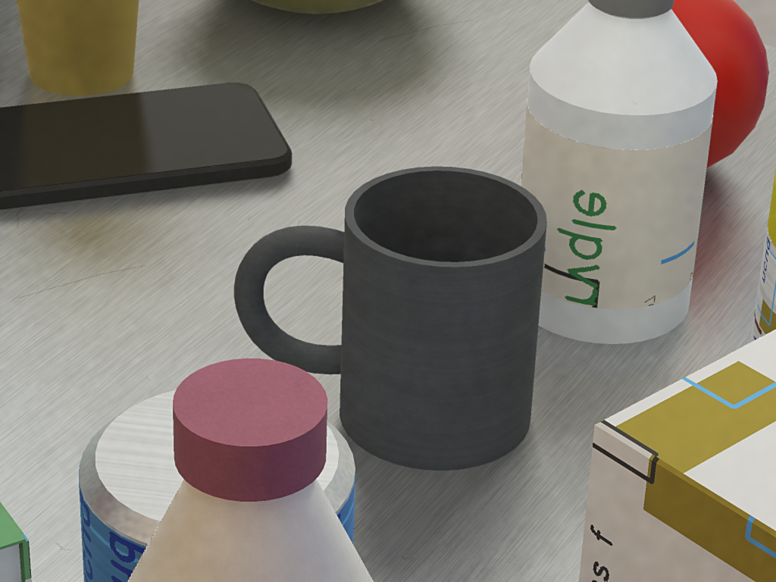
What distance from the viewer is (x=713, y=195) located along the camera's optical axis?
885 mm

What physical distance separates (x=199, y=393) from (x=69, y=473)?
11.81 inches

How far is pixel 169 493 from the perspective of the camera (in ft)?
1.646

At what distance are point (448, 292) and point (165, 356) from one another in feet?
0.442

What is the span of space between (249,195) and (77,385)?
14.8 cm

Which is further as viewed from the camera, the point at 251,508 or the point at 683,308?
the point at 683,308

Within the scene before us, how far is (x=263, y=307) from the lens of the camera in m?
0.727

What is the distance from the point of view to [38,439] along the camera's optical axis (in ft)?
2.378

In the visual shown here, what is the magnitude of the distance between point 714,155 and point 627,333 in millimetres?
120

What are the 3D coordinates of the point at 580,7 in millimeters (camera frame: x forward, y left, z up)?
(1039, -92, 136)

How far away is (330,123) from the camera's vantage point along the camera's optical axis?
92.7 centimetres

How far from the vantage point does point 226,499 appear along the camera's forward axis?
0.413 metres

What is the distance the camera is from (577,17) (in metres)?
0.755

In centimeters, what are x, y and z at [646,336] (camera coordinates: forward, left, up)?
(78.9, -9.4, -1.7)

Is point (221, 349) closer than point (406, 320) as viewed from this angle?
No

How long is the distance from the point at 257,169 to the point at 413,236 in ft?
0.508

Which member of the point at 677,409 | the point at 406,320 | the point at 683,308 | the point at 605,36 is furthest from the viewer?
the point at 683,308

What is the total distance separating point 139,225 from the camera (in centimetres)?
84.8

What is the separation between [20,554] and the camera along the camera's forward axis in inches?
25.71

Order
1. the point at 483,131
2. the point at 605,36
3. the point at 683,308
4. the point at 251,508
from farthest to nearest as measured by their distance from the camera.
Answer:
the point at 483,131, the point at 683,308, the point at 605,36, the point at 251,508

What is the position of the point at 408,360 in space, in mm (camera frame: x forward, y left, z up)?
(697, -6, -22)

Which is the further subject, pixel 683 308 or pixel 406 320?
pixel 683 308

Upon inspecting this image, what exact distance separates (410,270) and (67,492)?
13.4 cm
